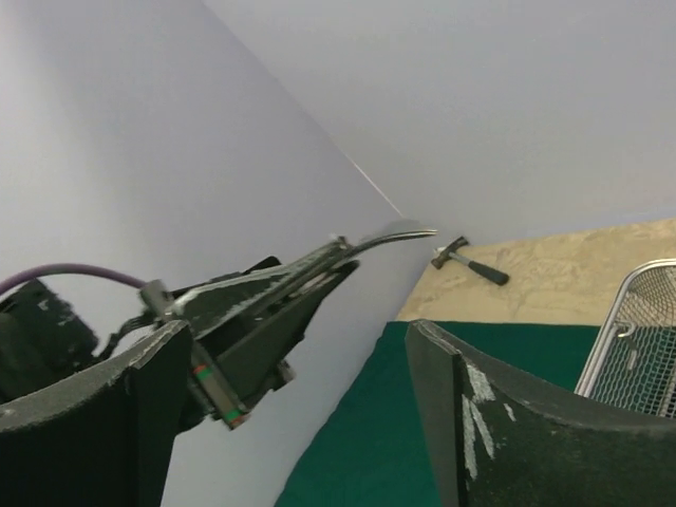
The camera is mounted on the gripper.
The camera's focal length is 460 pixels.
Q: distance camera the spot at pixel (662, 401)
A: 0.376m.
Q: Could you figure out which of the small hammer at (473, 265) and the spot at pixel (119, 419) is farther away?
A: The small hammer at (473, 265).
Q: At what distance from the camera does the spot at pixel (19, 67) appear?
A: 0.542m.
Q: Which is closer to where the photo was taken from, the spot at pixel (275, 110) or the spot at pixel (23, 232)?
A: The spot at pixel (23, 232).
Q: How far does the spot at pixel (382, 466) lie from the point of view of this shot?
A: 0.541m.
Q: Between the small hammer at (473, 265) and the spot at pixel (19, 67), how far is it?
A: 0.659m.
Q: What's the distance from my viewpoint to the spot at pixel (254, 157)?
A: 0.686m.
